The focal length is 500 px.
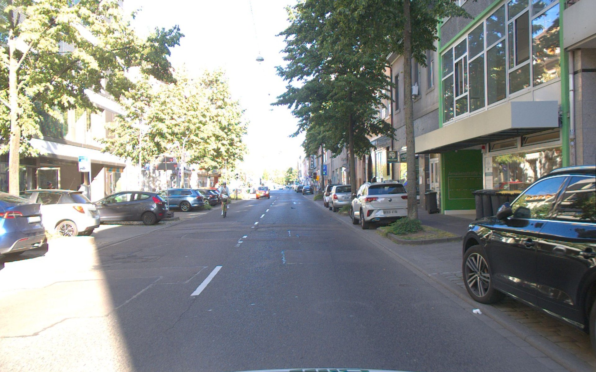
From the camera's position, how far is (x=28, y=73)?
14.6m

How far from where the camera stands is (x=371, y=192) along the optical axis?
16.9 meters

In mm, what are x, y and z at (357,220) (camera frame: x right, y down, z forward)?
(2157, 1408, 19710)

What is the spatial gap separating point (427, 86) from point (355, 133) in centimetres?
475

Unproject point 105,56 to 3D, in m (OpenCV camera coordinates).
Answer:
(-5.78, -3.55, 14.70)

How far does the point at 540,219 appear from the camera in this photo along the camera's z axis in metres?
5.18

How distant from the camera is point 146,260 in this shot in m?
10.7

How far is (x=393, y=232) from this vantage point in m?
13.7

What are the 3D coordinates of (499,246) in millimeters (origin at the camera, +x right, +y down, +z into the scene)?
(2328, 717, 5943)

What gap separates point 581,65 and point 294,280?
852 centimetres

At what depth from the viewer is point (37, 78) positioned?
44.1ft

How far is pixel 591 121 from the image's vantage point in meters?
11.5

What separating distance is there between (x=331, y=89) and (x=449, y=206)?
913 cm

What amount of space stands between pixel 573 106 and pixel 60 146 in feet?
81.5

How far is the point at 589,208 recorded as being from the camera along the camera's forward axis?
14.4 ft

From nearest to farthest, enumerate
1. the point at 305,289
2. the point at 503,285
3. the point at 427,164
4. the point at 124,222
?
the point at 503,285 < the point at 305,289 < the point at 124,222 < the point at 427,164

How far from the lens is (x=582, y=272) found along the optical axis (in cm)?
432

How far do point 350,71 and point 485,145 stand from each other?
8897mm

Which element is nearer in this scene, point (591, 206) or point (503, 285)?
point (591, 206)

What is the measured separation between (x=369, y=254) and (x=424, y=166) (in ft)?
47.6

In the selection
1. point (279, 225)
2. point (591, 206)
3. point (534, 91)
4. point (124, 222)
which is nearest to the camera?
point (591, 206)

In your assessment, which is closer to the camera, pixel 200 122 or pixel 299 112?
pixel 299 112

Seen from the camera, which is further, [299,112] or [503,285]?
[299,112]
